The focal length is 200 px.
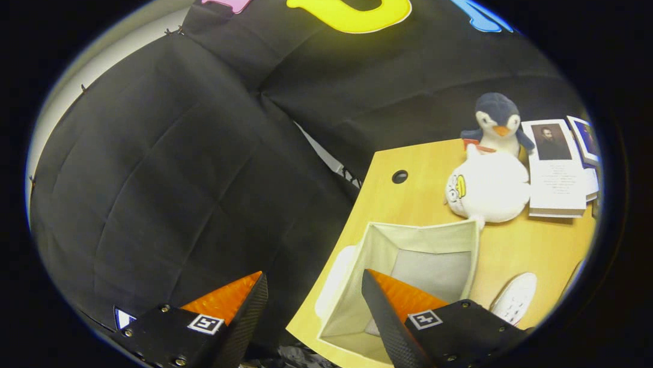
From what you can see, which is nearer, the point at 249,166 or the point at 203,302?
the point at 203,302

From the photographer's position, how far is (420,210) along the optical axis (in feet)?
1.598

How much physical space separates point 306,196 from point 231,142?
0.483 metres

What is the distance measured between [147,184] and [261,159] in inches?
22.03

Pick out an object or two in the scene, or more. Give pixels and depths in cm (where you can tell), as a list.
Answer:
- cream fabric storage box (397, 255): 42.4 cm
- wooden table (397, 201): 56.6 cm
- penguin plush (497, 119)
- white plush toy (488, 189)
- white shoe (515, 297)

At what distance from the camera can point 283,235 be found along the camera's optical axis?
0.928m

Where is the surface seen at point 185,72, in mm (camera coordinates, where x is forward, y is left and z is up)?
(644, 694, 677)

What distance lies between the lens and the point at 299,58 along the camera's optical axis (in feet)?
1.946

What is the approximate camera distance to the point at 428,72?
0.432 metres

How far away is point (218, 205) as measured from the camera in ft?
2.540

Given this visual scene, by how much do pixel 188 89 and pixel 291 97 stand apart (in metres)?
0.525

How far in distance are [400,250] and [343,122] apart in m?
0.637

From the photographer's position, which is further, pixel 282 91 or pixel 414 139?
pixel 282 91

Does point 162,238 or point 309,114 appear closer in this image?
point 162,238

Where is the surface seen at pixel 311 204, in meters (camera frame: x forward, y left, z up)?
(1.017, 0.077, -0.119)

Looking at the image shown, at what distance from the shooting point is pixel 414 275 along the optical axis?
0.366m

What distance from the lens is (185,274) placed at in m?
0.611

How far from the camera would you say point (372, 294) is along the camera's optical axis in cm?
11.5
